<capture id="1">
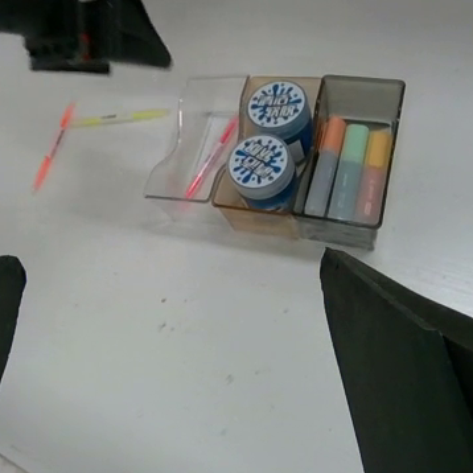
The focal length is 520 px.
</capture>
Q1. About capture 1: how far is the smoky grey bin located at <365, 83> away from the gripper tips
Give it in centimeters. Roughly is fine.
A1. 43 cm

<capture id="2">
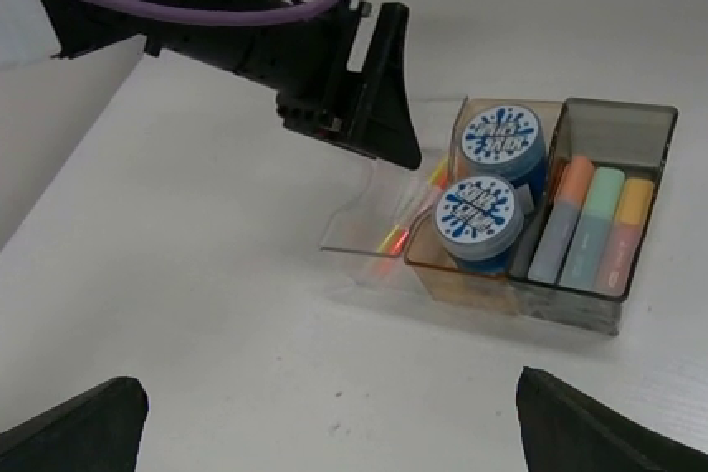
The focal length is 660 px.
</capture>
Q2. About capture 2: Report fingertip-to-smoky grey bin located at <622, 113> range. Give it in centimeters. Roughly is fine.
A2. 42 cm

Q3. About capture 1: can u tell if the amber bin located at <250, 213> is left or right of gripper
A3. right

